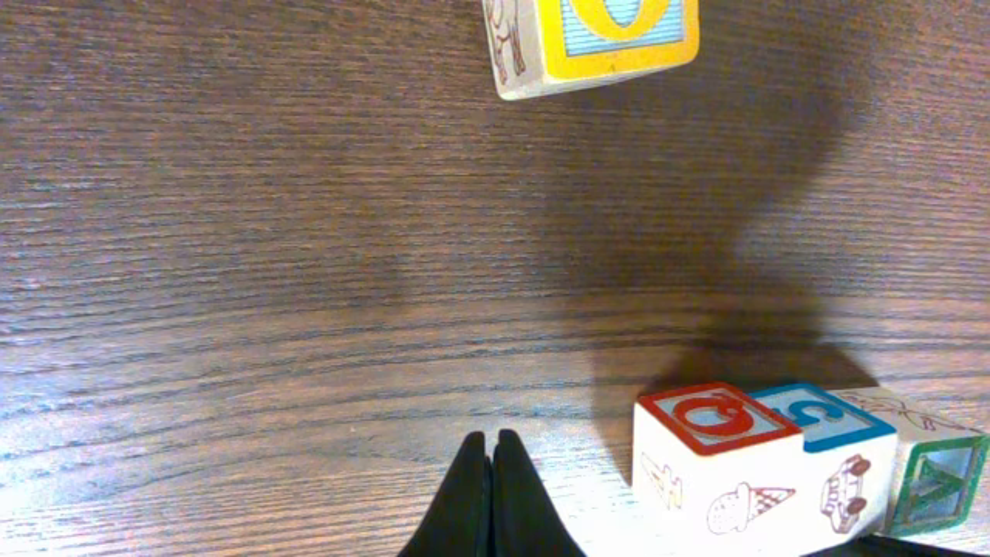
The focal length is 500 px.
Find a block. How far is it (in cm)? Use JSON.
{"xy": [568, 45], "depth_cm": 8.3}
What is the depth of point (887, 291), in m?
0.16
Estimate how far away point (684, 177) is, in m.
0.13
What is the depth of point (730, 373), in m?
0.15
